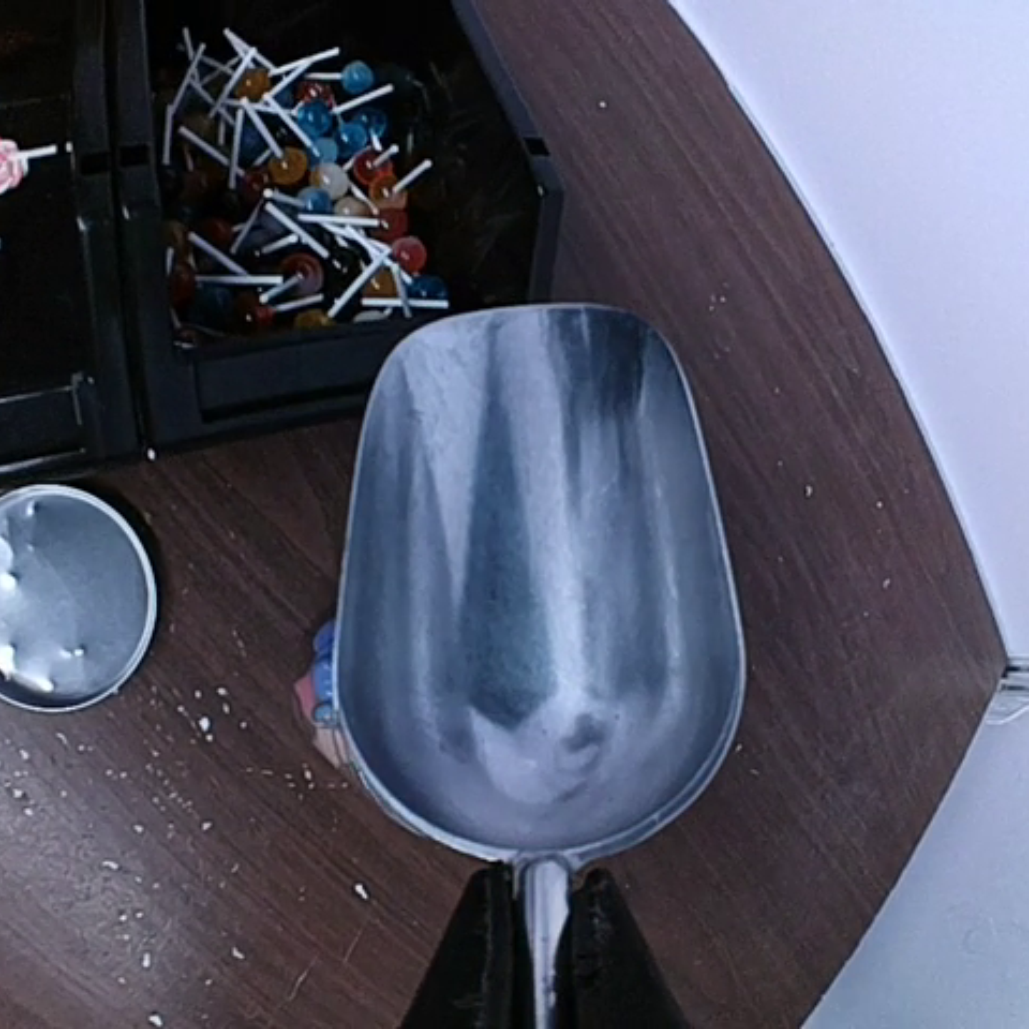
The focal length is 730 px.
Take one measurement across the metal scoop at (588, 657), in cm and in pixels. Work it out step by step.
True size ~ 5.9 cm
Endpoints: (338, 695), (741, 635)
Size in the image = sqrt((741 - 338)**2 + (695 - 635)**2) = 407 px
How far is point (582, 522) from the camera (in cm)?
12.9
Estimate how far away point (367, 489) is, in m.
0.12
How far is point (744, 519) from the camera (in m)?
0.42
